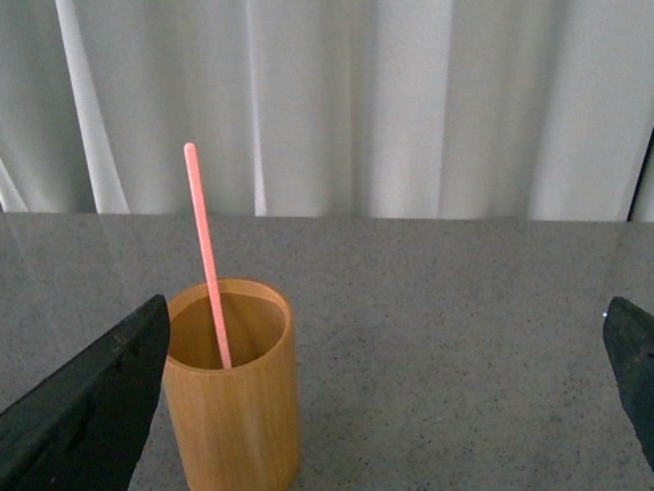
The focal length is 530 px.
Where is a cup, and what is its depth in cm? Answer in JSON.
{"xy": [235, 417], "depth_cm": 29.2}
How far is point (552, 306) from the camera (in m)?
0.506
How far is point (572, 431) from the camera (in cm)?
38.8
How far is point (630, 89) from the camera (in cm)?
55.8
